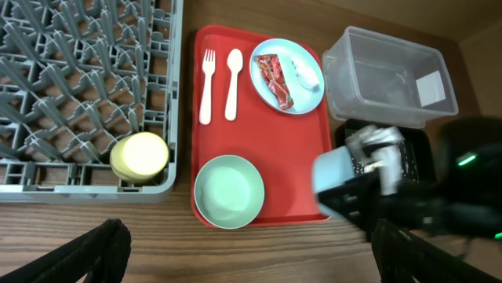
To be in line with the white plastic fork, the fingertips should slide 9cm to the left.
Measured left/right from the fingertips, the small yellow cup sits 14cm to the left.
Only counting the approach direction, the small yellow cup is forward of the fingertip plane by 22cm.
